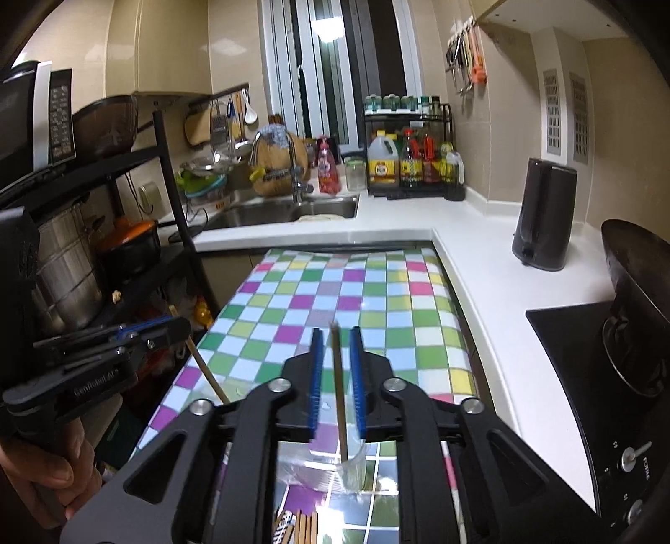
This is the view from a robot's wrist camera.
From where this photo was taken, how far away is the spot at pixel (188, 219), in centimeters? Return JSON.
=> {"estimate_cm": 107.5}
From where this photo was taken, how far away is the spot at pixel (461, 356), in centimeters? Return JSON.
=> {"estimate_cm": 37.0}
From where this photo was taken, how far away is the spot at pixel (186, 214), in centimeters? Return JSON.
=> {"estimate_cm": 113.6}
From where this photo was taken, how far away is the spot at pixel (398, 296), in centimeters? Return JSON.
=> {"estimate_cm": 52.0}
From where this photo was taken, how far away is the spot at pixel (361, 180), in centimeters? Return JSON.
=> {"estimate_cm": 116.4}
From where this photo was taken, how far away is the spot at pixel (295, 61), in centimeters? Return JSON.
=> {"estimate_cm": 101.4}
